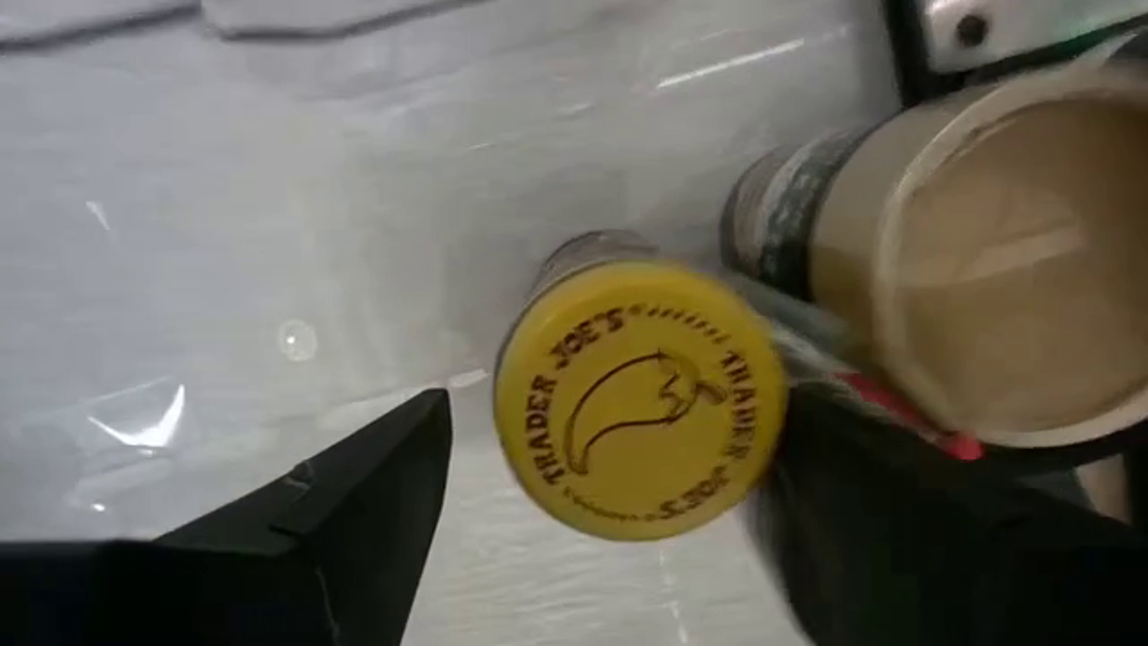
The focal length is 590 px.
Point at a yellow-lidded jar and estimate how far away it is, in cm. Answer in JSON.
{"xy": [641, 422], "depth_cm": 9.6}
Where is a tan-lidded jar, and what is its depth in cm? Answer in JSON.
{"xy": [1014, 270], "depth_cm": 9.5}
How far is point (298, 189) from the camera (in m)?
0.197
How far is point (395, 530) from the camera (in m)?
0.080
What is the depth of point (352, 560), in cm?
6.8
